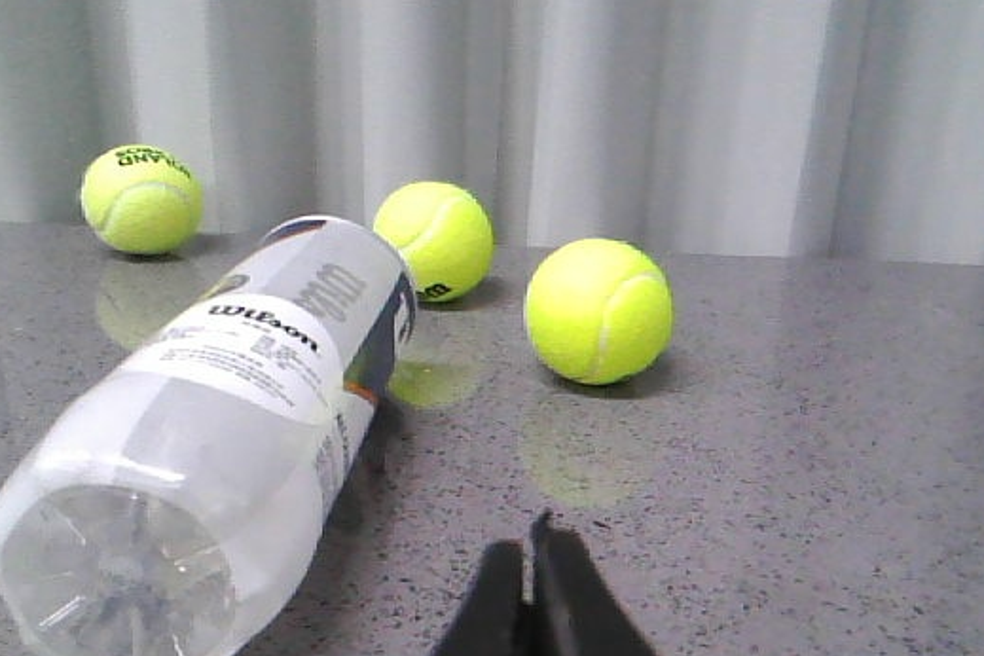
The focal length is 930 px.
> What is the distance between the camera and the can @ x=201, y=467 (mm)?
219 mm or so.
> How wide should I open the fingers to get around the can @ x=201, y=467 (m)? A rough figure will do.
Probably around 0.07 m.
